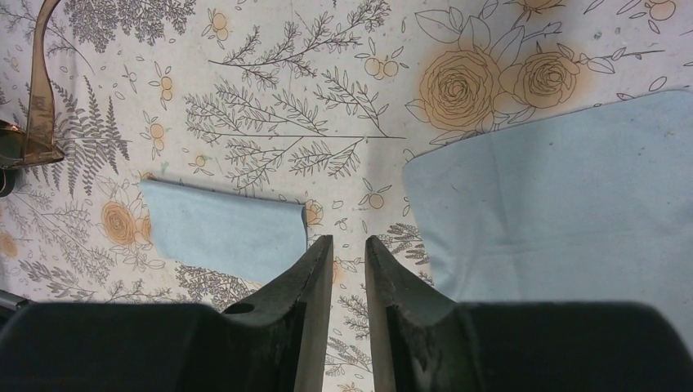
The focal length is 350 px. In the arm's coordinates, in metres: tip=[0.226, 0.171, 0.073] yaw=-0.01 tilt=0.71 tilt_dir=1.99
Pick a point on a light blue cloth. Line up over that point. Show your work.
Light blue cloth: pixel (230, 234)
Where the gripper would land: (389, 204)
Offset right in the picture ≈ -0.119 m
Offset up in the picture ≈ -0.031 m
Picture right, in the arm's axes = (cos(yaw), sin(yaw)) = (cos(-0.01), sin(-0.01)) = (1.000, -0.010)
Picture up, in the arm's axes = (-sin(yaw), cos(yaw)) = (0.010, 1.000)
Move = offset right * picture right + offset up * picture up = -0.119 * (1.000, -0.010) + (-0.031) * (0.010, 1.000) = (-0.119, -0.030) m
Target = tip + move = (0.226, 0.171) + (-0.119, -0.030) = (0.107, 0.141) m
Length of the move = sqrt((-0.119)^2 + (-0.030)^2) = 0.123 m
Lined up before moving (within 0.02 m)? 0.123 >= 0.02, so no
